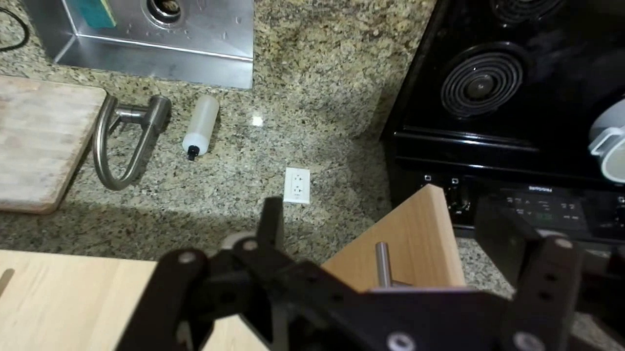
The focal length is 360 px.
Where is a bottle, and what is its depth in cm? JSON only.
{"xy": [201, 122], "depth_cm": 96.5}
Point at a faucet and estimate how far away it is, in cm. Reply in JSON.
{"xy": [155, 115], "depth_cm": 100.6}
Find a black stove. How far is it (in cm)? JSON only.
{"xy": [488, 122], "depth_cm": 96.1}
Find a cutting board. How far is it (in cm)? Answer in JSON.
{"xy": [44, 146], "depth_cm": 89.6}
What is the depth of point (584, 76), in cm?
85.0
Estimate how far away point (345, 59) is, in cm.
88.6
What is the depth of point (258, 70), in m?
0.923
